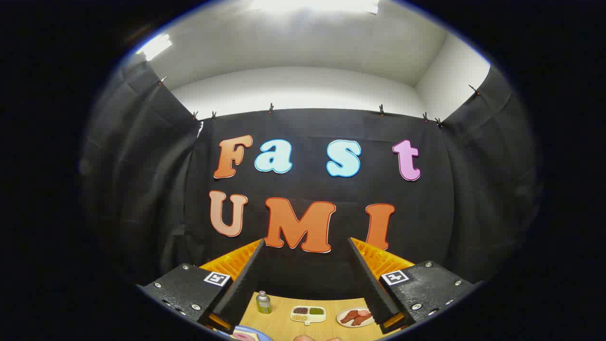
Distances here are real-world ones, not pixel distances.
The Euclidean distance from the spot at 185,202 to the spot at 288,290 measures 969 millimetres.
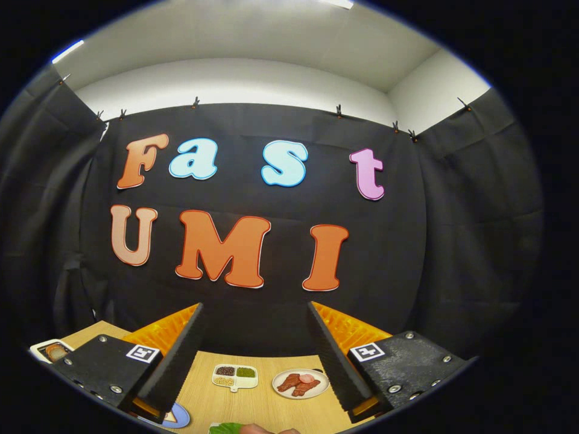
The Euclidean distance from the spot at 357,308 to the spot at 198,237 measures 711 millimetres.
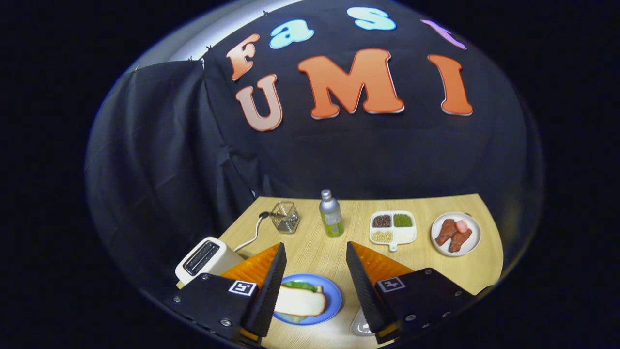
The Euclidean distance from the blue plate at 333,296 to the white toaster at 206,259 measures 356 millimetres.
